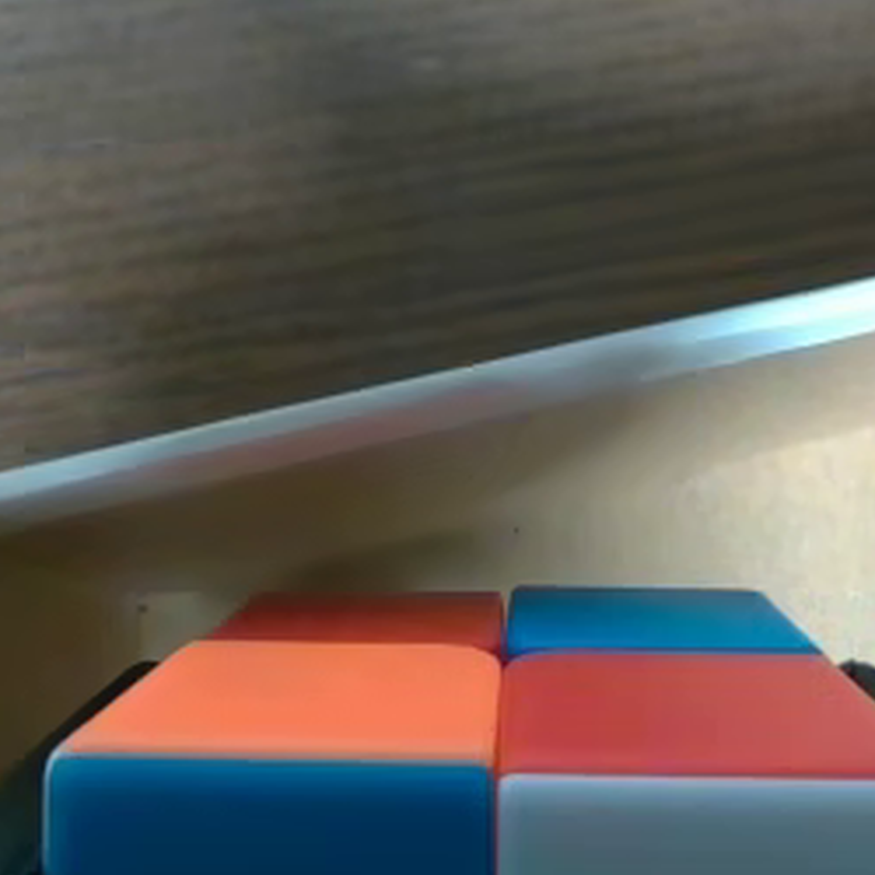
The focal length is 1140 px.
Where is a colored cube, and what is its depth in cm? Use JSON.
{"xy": [274, 785], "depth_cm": 6.3}
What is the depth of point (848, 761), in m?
0.06
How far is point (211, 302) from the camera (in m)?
0.20
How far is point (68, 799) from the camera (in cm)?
6.3
